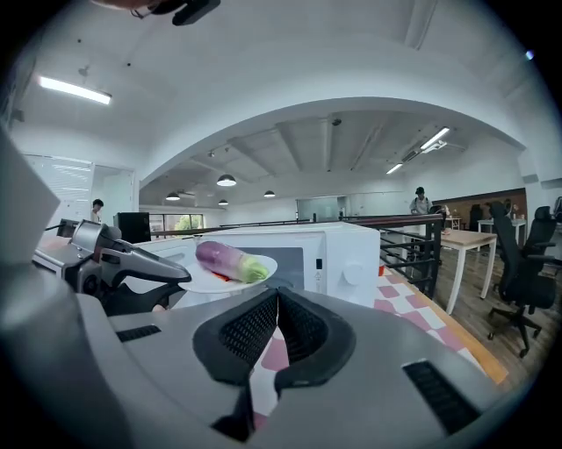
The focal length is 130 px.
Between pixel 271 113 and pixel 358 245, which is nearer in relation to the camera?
pixel 358 245

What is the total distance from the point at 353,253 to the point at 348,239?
0.026 m

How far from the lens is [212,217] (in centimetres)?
599.5

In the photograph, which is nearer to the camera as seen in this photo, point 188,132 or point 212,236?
point 212,236

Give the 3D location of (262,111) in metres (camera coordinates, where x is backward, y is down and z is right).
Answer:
(-1.162, -1.178, -0.176)

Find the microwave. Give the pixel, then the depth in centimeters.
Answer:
(338, 255), 22.7 centimeters

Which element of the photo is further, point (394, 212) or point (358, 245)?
point (394, 212)

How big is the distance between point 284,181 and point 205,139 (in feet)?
14.227

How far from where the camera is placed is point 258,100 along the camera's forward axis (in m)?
1.174

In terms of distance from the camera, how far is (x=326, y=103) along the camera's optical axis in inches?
39.92

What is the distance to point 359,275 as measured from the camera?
210 mm

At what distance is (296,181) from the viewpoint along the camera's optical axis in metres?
5.432

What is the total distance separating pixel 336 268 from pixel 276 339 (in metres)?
0.224

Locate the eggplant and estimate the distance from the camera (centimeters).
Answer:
(224, 259), 17.8 centimeters

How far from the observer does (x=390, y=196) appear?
4288 mm

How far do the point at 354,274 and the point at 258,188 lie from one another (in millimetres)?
5895

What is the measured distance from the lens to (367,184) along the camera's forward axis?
461.5 cm

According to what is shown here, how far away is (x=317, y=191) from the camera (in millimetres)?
5231

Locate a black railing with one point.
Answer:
(421, 236)

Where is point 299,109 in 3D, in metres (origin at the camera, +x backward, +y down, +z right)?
(-1.104, -1.161, 0.208)
